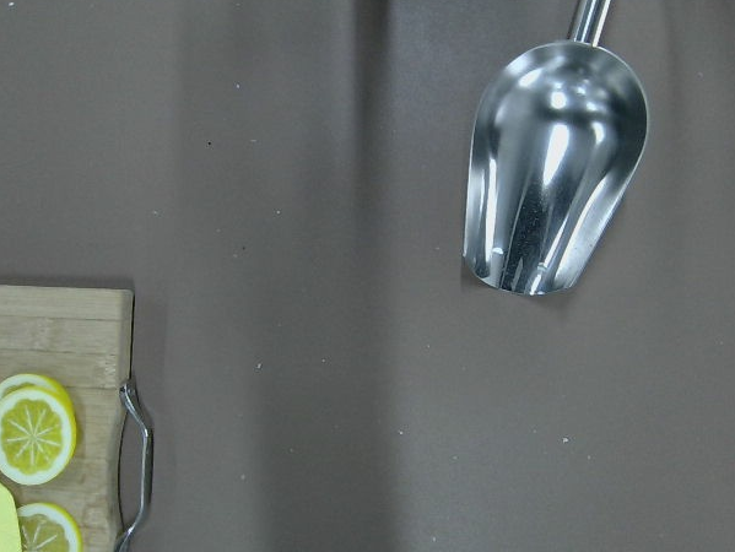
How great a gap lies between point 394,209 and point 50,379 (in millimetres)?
249

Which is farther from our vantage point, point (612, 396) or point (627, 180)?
point (612, 396)

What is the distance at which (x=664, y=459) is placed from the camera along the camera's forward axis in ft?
1.139

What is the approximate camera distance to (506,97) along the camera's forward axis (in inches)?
13.02

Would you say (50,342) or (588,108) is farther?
(50,342)

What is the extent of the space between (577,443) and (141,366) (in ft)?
0.947

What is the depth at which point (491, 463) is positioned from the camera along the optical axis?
14.09 inches

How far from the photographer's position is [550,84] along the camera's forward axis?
1.076 ft

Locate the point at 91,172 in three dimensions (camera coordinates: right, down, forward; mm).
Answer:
(-192, -72, 396)

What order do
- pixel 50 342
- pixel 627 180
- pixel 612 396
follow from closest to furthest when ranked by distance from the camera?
pixel 627 180 < pixel 612 396 < pixel 50 342

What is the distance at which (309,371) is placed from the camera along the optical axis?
37.3cm

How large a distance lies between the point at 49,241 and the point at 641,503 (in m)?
0.426

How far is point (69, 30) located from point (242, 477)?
33.5 cm

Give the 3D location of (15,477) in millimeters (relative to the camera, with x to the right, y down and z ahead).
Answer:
(-221, 127, 356)

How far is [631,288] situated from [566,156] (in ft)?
0.311

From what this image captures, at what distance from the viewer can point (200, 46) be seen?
392 millimetres

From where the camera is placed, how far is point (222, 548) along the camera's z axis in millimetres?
373

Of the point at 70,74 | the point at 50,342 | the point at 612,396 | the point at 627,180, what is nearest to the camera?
the point at 627,180

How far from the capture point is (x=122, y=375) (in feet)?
1.226

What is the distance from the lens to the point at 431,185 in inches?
14.61

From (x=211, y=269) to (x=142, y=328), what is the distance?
0.062 meters

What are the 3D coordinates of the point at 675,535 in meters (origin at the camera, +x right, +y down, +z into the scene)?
(0.188, 0.159, 0.344)

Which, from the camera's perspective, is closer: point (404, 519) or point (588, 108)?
point (588, 108)
